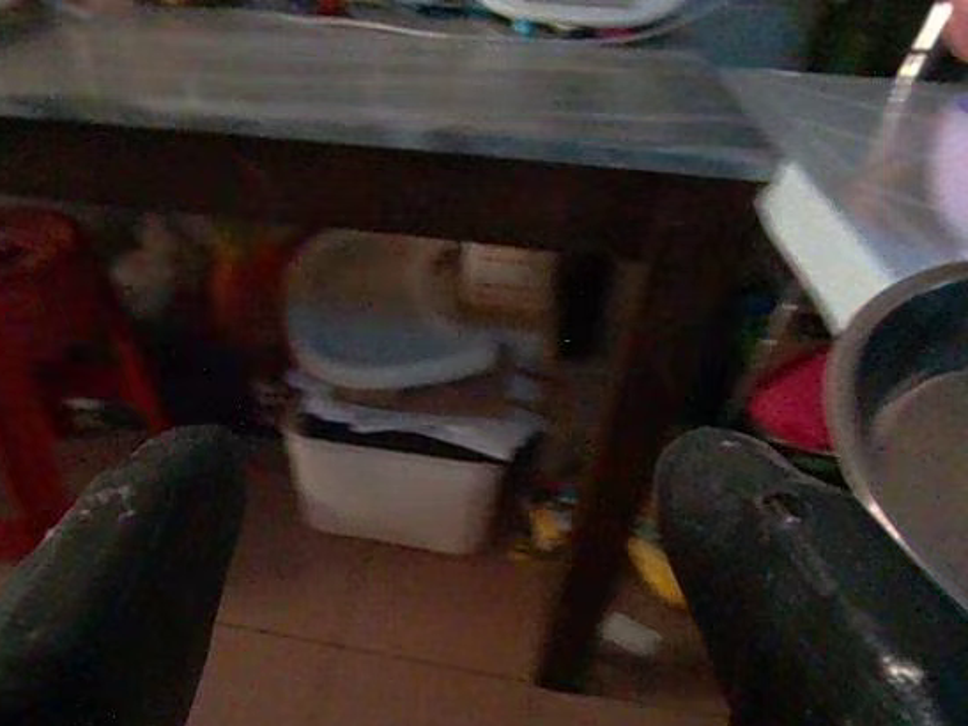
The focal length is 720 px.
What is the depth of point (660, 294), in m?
0.531
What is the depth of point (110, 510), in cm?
7.2
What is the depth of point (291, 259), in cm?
109.4
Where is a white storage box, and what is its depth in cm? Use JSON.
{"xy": [376, 494], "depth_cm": 99.6}
